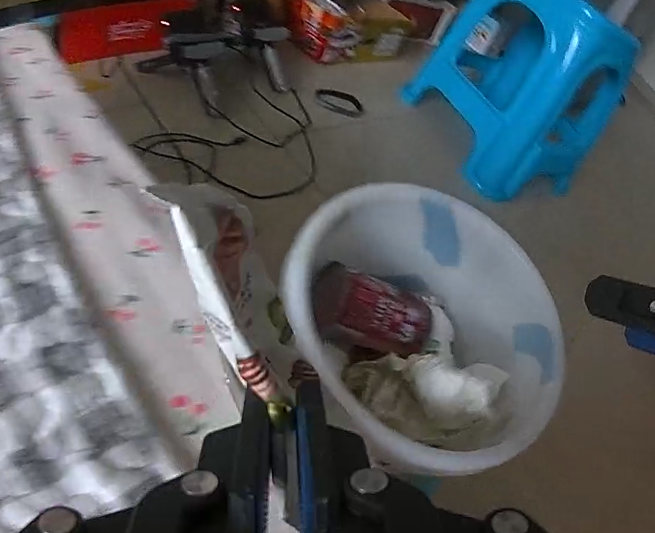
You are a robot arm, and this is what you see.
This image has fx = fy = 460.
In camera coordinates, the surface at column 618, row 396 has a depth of 0.742 m.
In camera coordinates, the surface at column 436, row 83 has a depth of 0.962 m.
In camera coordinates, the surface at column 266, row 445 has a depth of 0.087 m.
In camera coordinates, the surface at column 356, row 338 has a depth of 0.302 m.
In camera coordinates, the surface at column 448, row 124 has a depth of 1.058 m.
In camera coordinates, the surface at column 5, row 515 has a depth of 0.115 m.
